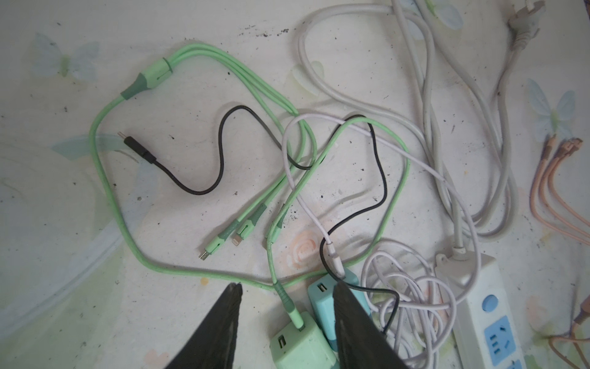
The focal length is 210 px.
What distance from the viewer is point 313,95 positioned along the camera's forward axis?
8.02 inches

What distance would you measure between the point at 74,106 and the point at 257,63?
0.477 ft

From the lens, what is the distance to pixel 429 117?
218 mm

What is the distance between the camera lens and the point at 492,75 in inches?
10.62

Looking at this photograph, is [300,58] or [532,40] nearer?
[300,58]

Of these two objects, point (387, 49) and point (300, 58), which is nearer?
point (300, 58)

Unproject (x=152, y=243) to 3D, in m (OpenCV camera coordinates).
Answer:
(-0.104, 0.047, 0.160)

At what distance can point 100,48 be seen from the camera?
0.162 metres

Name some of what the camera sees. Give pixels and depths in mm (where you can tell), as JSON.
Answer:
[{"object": "white lead", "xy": [332, 255], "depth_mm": 173}, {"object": "green cable", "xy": [105, 178]}, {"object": "pale green charger", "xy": [300, 345], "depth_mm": 155}, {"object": "loose black cable", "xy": [222, 160]}, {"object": "teal charger", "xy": [322, 294], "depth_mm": 165}]

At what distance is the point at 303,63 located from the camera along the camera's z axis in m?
0.191

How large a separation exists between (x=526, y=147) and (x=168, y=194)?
16.91 inches

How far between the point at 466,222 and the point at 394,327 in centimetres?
12.9

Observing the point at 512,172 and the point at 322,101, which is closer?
the point at 322,101

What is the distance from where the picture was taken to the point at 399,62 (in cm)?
23.4

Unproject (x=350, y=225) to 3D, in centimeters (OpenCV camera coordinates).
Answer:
(6.1, 4.4, 20.2)

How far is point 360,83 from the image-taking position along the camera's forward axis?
218 millimetres

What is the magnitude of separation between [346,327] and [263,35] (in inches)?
8.61

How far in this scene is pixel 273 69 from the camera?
0.196m
